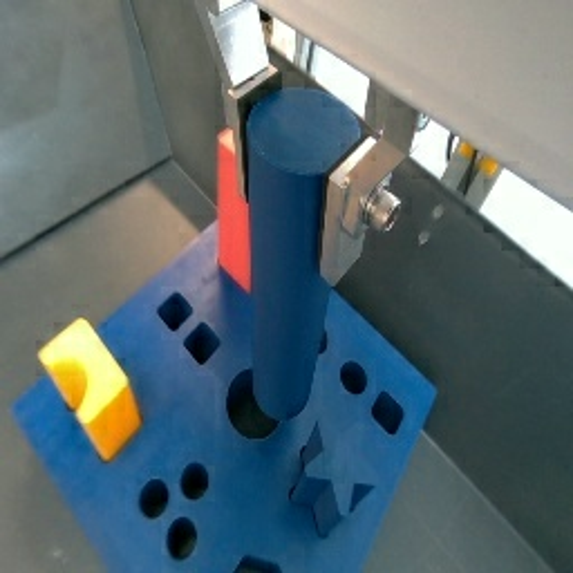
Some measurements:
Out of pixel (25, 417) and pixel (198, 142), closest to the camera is pixel (25, 417).
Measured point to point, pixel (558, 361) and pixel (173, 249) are thirty-five centimetres apart.
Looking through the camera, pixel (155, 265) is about thirty-seven centimetres away.
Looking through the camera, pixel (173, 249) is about thirty-eight centimetres away.
